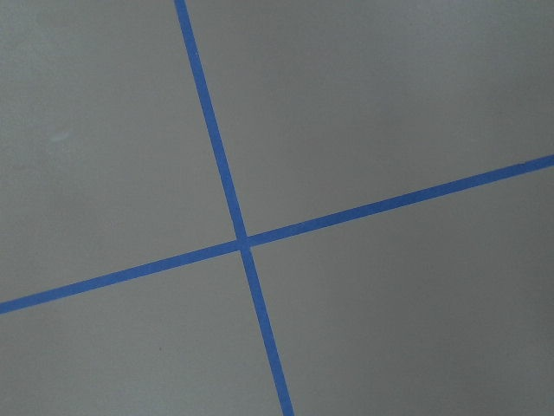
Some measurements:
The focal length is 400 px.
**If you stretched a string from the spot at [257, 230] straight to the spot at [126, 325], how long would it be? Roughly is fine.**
Around 152 mm, point to point.

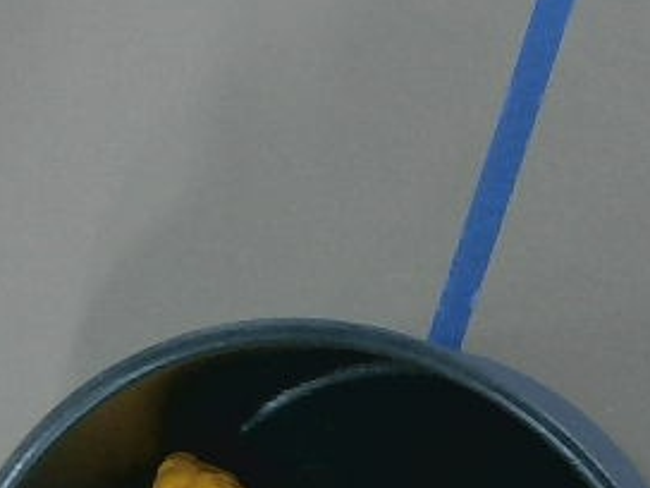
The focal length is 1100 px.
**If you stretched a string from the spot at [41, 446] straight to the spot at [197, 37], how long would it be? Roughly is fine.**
Around 140 mm, point to point.

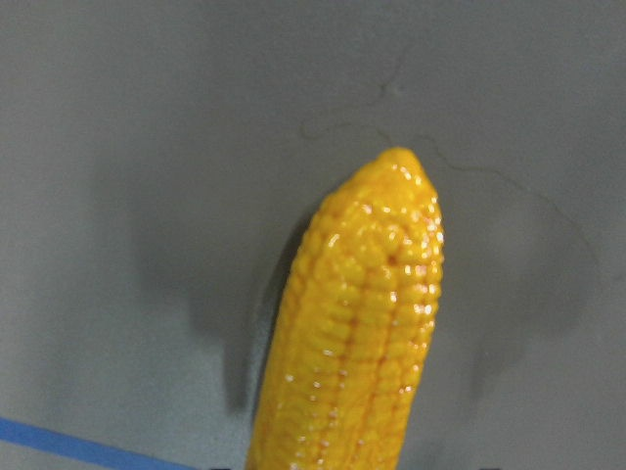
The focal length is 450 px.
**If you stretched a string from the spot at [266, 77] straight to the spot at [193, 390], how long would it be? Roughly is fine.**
Around 106 mm, point to point.

